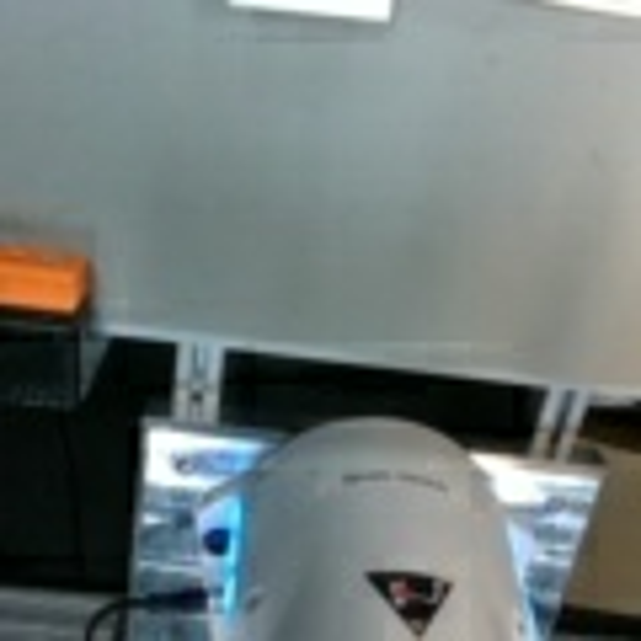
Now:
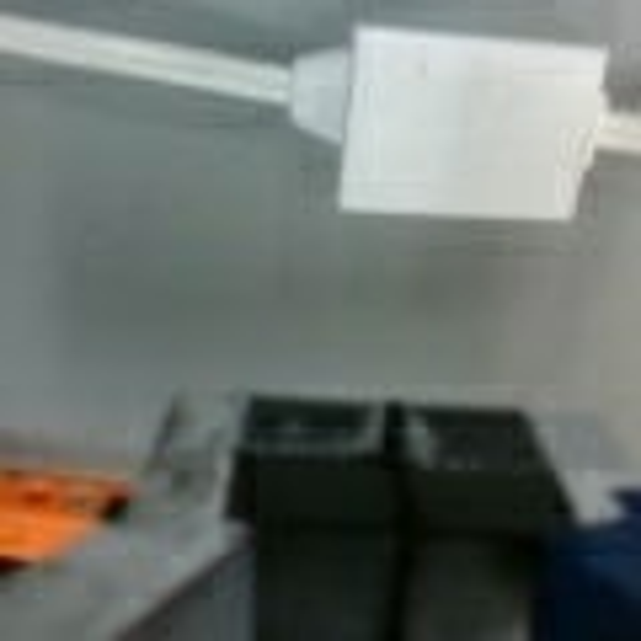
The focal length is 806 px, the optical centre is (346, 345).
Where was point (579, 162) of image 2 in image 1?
out of view
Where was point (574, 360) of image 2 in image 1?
[408, 144]
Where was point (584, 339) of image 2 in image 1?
[414, 127]
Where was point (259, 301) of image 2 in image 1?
[178, 99]
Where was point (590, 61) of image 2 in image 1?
out of view
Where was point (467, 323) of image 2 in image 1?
[331, 115]
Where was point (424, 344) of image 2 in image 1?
[301, 133]
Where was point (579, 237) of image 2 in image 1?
[405, 47]
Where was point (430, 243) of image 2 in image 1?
[301, 51]
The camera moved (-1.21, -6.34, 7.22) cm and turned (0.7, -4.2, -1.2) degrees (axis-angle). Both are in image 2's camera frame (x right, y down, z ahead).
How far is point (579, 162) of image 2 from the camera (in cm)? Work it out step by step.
Same point in image 1: out of view, so can't triangulate
Depth ≈ 14.5 cm
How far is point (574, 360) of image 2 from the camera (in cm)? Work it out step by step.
Same point in image 1: (408, 144)
Lens distortion: small
Corrected for the turn = (408, 144) rotated by (-0.7, 4.2, 1.2) degrees = (472, 155)
Disparity in y = 155 - 360 = -205 px
Pixels from centre = 155 - 345 = -190 px
Depth = (focal length * move down - pixels from centre * move ahead) / disparity = (806 * (-6.34) - (-190) * 7.22) / (-205) = (-5110.04 - (-1371.8)) / (-205) = -3738.24 / (-205) = 18.2 cm
